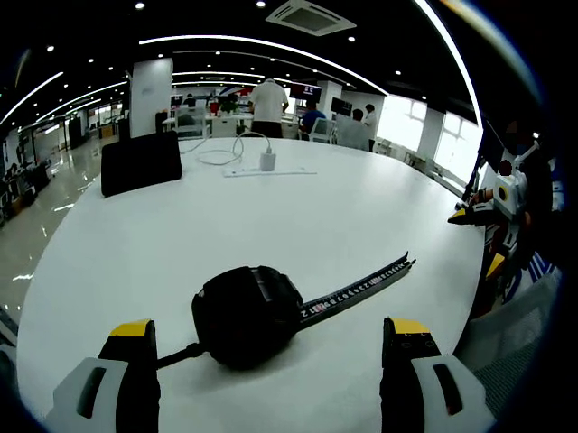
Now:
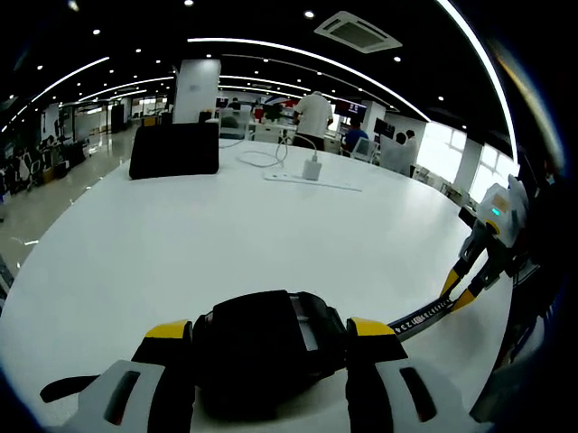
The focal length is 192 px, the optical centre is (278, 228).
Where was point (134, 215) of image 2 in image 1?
[116, 231]
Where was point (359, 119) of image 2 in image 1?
[315, 100]
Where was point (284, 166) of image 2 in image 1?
[242, 161]
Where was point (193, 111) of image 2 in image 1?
[149, 114]
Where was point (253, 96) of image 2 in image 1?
[207, 90]
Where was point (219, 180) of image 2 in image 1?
[185, 184]
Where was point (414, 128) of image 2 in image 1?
[373, 102]
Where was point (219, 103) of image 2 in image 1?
[174, 101]
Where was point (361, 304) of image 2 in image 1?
[321, 274]
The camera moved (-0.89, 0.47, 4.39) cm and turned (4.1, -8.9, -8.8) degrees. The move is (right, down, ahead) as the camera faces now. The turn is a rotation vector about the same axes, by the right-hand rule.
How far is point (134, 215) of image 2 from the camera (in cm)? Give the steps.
Match in image 1: (116, 231)
Lens distortion: too large to triangulate
Depth by eye ≈ 23.9 cm
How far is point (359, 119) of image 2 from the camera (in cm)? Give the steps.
Match in image 1: (315, 100)
Lens distortion: too large to triangulate
Depth by eye ≈ 306.4 cm
